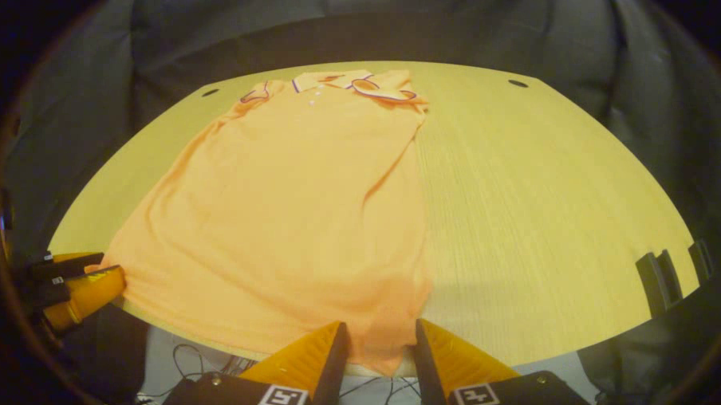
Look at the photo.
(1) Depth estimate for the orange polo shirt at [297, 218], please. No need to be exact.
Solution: 201 millimeters
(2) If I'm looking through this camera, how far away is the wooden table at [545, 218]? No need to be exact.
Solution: 183 millimeters
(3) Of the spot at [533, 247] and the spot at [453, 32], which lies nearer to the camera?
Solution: The spot at [533, 247]
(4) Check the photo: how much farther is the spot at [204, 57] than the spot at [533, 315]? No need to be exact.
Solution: 475 millimeters
